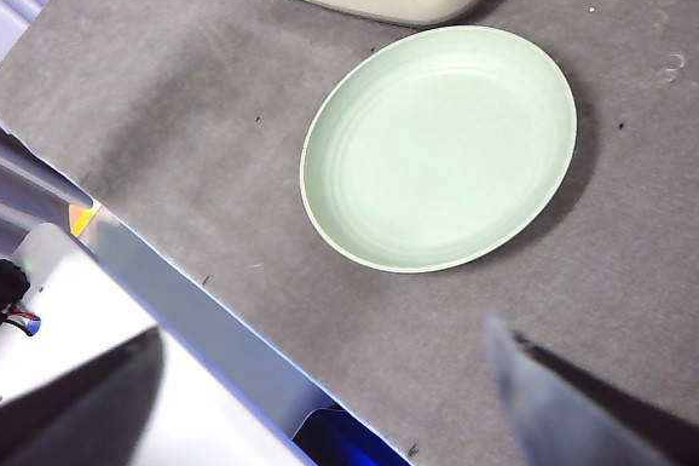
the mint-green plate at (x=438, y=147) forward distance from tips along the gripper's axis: 0.29 meters
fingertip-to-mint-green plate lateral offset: 0.08 meters right
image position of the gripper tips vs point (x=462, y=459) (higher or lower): higher
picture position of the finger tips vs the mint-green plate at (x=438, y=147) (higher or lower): lower
